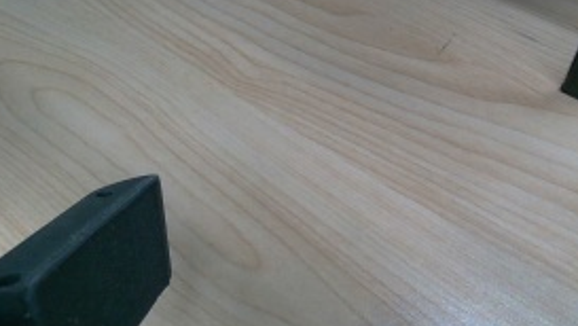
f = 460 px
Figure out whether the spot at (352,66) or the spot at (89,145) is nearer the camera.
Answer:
The spot at (89,145)
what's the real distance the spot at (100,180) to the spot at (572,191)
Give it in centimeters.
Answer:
21.4 cm
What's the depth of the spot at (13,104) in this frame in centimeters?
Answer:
23.6 cm
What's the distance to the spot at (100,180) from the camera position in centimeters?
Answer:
20.5 cm
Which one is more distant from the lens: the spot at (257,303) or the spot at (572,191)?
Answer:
The spot at (572,191)
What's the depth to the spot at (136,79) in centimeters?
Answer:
25.2 cm
